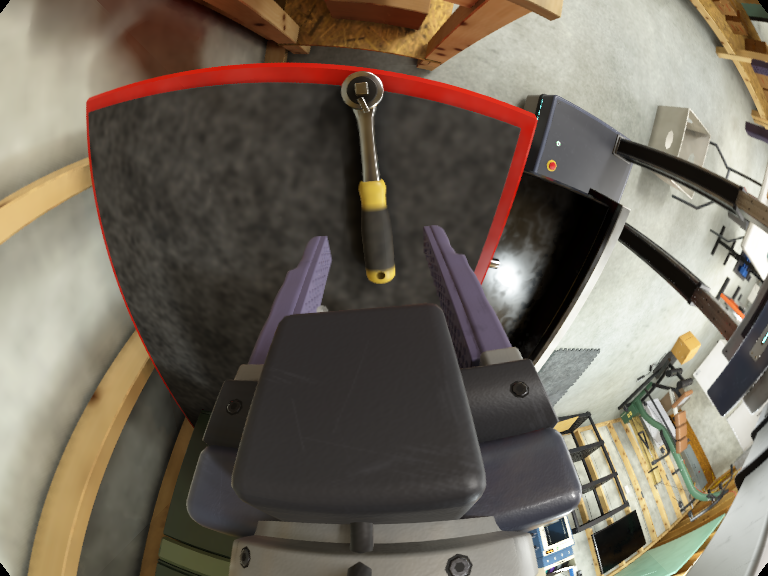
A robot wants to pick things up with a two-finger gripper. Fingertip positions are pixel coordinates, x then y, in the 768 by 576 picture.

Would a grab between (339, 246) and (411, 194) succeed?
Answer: Yes

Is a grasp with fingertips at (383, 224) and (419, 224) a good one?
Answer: No

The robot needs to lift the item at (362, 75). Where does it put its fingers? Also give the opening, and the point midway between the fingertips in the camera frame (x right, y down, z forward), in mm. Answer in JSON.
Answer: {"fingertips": [[346, 184], [396, 180]], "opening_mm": 45, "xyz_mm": [-11, -95, 242]}

